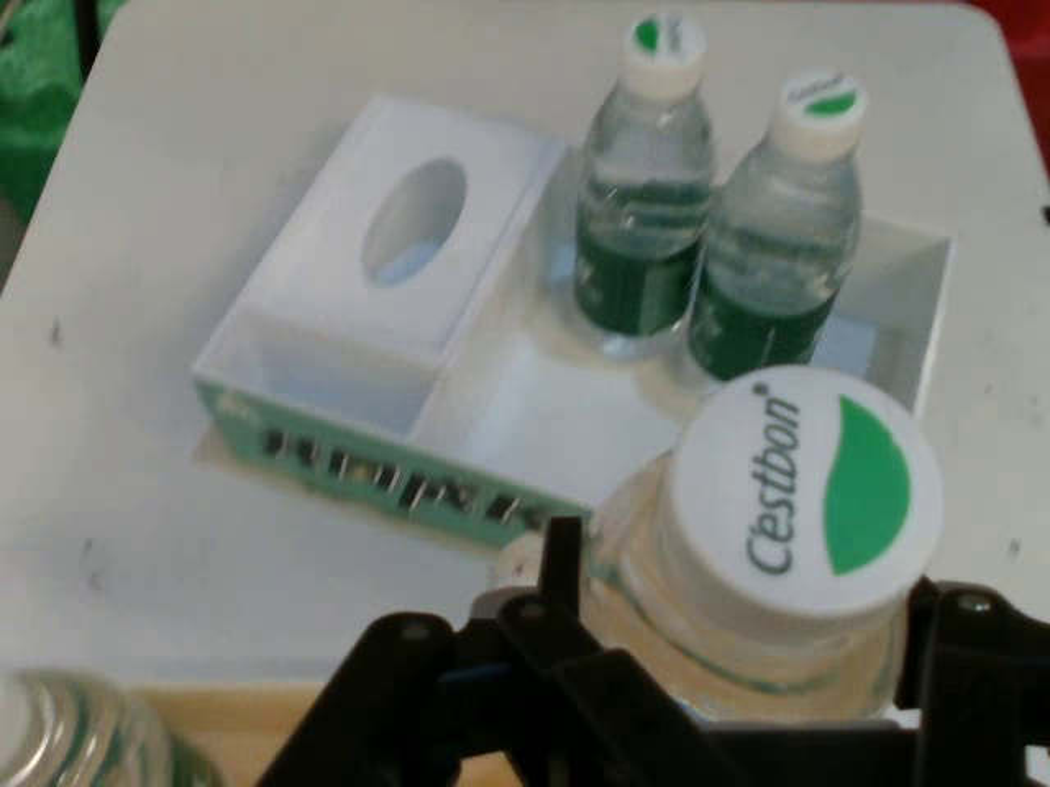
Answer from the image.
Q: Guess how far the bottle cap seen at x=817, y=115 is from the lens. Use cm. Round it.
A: Approximately 35 centimetres.
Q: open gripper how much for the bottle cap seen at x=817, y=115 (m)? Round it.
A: Approximately 0.03 metres.
